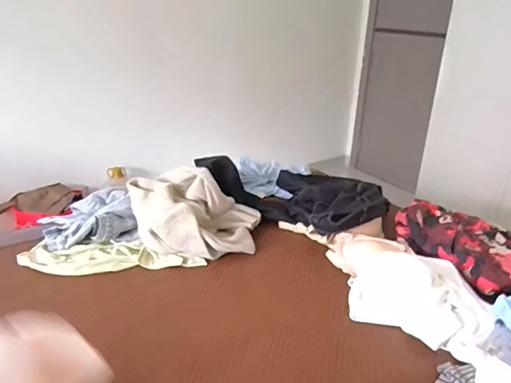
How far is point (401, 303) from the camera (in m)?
0.929
